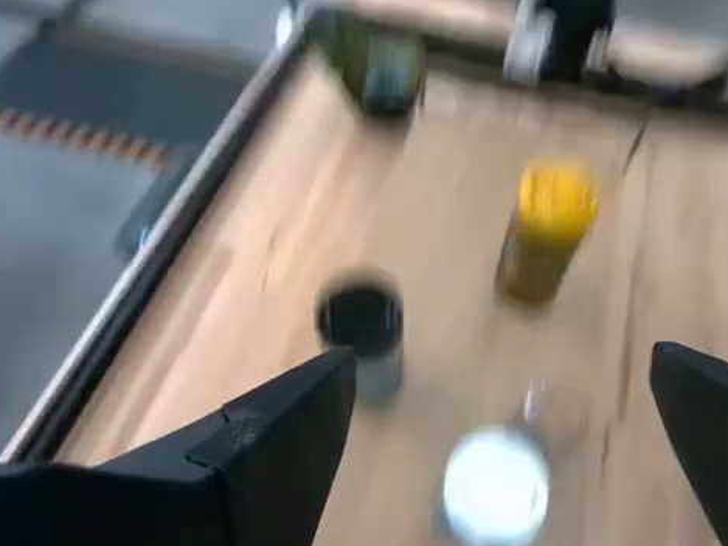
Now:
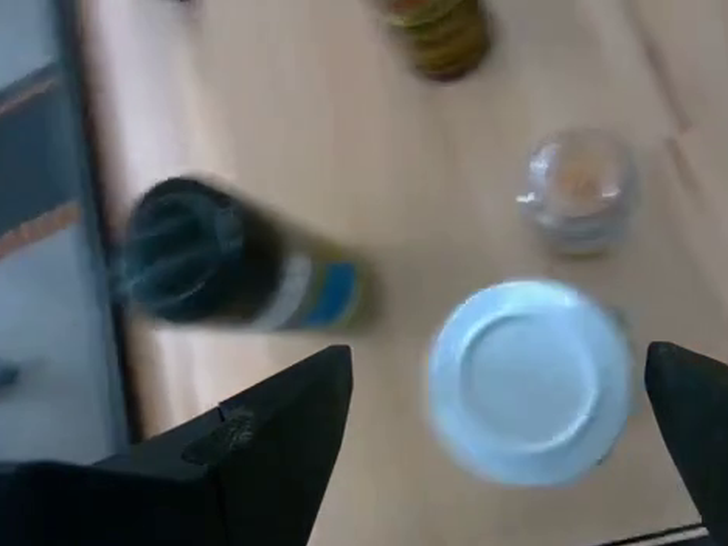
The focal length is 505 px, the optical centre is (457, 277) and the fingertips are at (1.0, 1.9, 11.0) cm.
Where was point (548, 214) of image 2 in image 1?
[528, 414]
